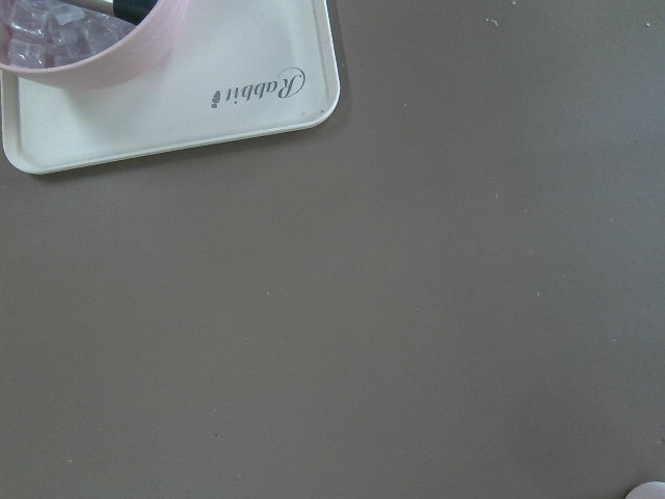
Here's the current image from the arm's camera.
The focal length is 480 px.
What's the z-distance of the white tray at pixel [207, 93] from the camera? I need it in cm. 43.3
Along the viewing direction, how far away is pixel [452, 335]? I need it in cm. 39.3
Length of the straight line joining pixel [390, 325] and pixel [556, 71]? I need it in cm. 26.4
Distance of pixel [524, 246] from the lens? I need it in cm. 39.9
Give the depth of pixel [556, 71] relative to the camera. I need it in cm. 42.0
